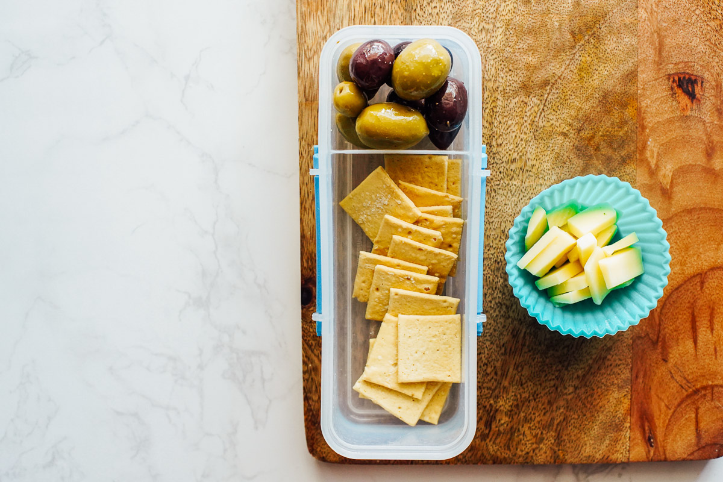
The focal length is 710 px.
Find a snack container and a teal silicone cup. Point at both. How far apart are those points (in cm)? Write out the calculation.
Snack container: at (347, 242), depth ≈ 33.1 cm
Teal silicone cup: at (616, 300), depth ≈ 31.4 cm
Gap in the image plane ≈ 12.2 cm
Depth gap = 33.1 - 31.4 = 1.7 cm
Total distance = √(gap in the image plane² + depth gap²) = √(12.2² + 1.7²) = 12.3 cm
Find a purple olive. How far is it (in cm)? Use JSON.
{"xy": [447, 106], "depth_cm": 29.7}
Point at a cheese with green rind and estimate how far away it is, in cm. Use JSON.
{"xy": [596, 276], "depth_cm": 29.9}
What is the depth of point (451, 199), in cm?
32.1
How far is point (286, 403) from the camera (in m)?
0.36
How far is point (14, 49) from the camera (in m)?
0.36
